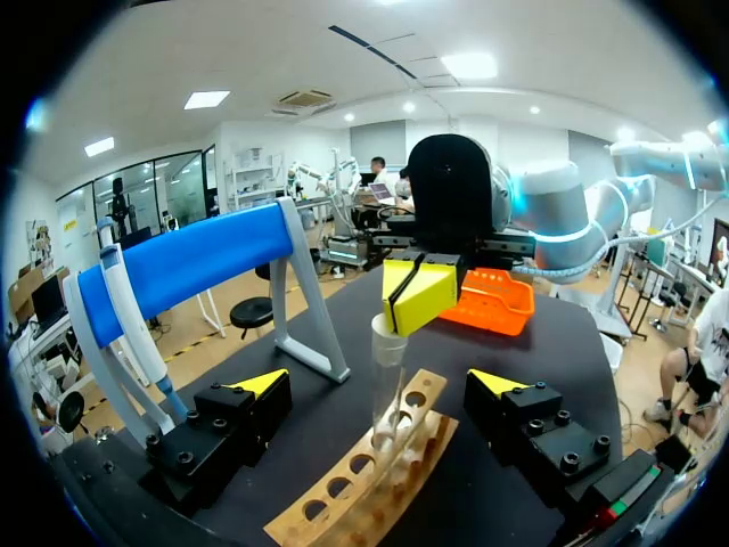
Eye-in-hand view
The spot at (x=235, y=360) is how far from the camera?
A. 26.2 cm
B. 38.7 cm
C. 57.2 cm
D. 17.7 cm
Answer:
B.
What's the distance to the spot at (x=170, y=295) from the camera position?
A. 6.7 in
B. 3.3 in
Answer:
A.
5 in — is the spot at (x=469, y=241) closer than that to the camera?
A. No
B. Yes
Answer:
A.
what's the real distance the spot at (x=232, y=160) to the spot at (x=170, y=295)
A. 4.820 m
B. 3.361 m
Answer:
A.
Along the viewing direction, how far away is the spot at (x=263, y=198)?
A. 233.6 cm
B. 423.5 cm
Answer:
B.
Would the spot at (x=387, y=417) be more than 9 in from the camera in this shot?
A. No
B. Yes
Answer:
A.
